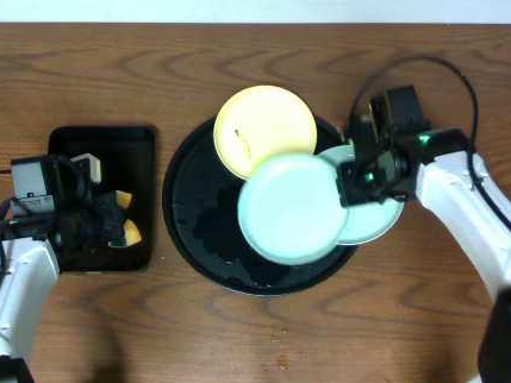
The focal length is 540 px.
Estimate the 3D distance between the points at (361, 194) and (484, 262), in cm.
28.5
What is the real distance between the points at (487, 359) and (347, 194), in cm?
32.7
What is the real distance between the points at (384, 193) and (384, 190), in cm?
0.8
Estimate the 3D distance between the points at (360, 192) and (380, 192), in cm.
4.1
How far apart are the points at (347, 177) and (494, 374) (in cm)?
35.6
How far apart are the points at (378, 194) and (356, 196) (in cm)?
3.4
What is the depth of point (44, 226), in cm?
59.7
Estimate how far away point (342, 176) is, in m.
0.772
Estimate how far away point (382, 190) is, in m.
0.733
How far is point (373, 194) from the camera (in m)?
0.758
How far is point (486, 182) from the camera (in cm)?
55.0
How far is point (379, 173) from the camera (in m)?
0.719
